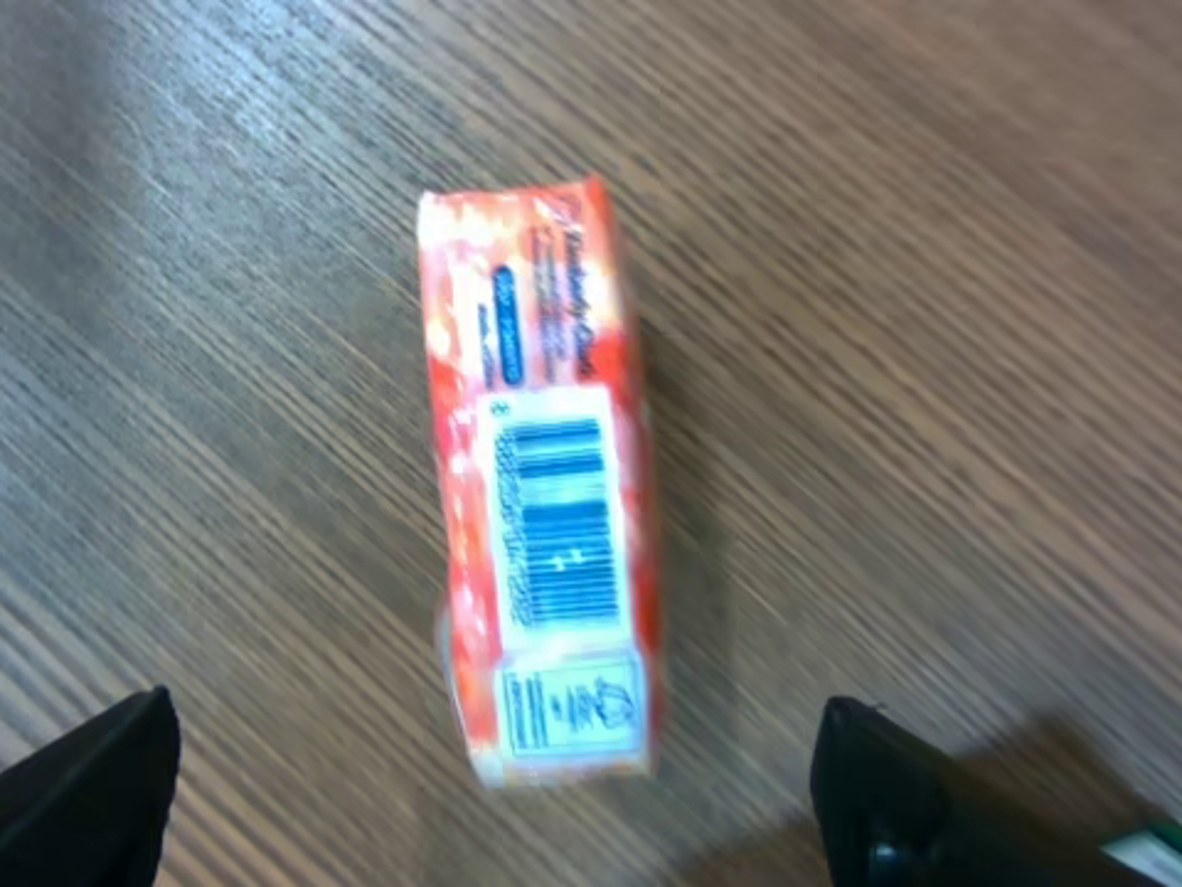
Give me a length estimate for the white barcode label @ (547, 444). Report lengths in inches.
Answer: 1.2
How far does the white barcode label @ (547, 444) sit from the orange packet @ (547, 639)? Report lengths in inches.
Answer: 0.9
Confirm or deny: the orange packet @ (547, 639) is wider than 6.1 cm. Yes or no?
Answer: No
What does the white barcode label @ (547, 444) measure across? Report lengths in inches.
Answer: 0.6
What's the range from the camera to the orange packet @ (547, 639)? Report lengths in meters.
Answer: 0.097
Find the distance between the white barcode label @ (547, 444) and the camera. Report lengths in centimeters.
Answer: 9.7
